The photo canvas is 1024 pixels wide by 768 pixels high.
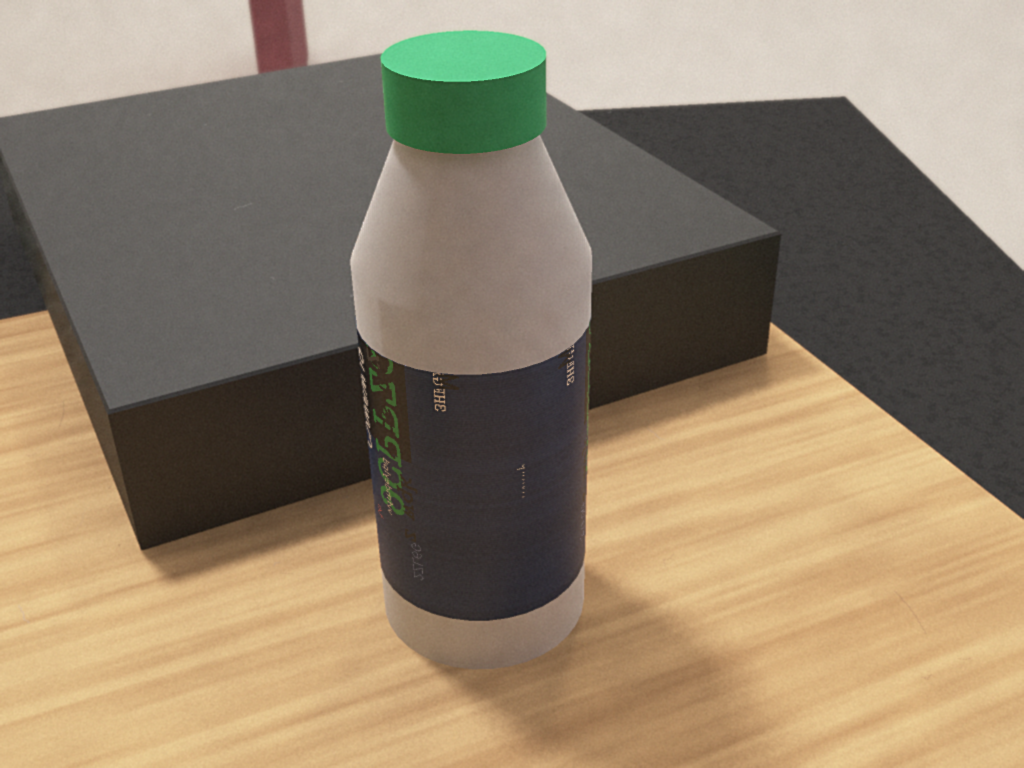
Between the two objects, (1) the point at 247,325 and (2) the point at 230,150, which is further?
(2) the point at 230,150

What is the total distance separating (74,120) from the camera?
439 mm

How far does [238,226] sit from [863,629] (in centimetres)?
21.4

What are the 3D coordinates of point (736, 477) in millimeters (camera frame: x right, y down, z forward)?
(61, 26, 322)

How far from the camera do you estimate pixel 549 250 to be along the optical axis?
0.716 feet

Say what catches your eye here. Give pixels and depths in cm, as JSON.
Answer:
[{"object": "bottle", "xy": [474, 355], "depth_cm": 21.9}]

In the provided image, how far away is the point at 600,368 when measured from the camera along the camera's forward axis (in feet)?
1.125

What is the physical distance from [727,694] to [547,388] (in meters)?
0.083

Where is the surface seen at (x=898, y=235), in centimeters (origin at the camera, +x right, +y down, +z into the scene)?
(14.7, -5.6, 44.7)

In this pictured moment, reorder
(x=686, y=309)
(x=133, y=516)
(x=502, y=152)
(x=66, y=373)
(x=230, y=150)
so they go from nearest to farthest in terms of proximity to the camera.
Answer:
(x=502, y=152) → (x=133, y=516) → (x=686, y=309) → (x=66, y=373) → (x=230, y=150)

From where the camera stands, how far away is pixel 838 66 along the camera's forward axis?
325.8cm

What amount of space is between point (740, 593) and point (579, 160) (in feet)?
0.571

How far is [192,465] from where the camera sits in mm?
294

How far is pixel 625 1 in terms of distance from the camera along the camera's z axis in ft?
12.612

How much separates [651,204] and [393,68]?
0.174 m

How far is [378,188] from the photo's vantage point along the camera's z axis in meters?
0.223

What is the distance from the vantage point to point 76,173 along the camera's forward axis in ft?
1.300

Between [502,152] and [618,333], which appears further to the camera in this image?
[618,333]
